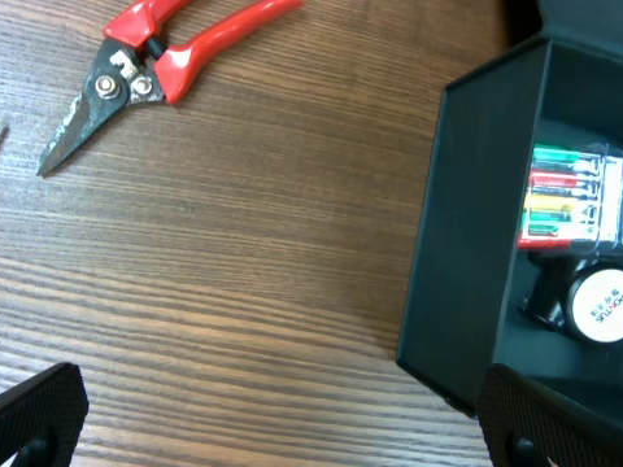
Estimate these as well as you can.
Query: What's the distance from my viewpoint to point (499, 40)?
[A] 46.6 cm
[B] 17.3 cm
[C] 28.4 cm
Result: [C] 28.4 cm
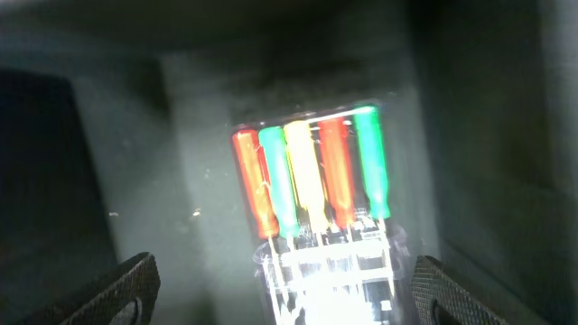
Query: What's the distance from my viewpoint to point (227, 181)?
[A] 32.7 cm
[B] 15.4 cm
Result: [B] 15.4 cm
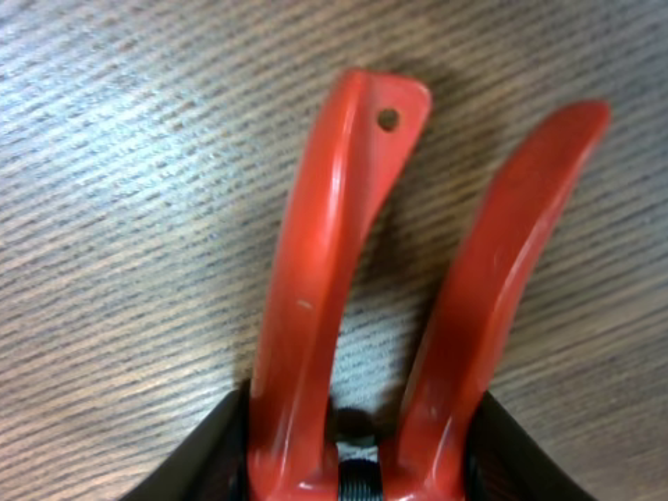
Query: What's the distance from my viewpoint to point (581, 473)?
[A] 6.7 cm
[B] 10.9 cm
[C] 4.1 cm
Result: [B] 10.9 cm
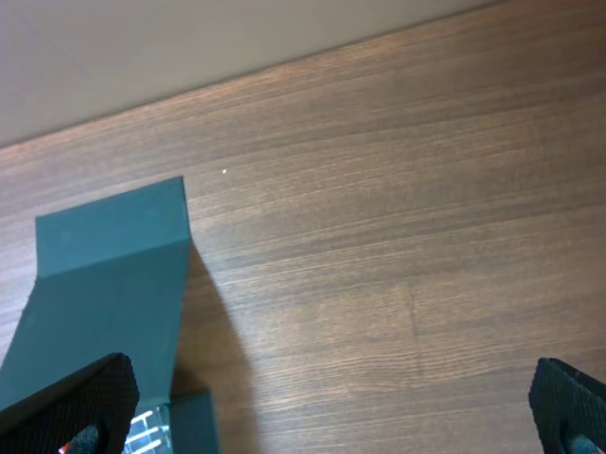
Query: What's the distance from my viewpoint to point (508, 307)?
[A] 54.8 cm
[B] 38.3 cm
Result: [B] 38.3 cm
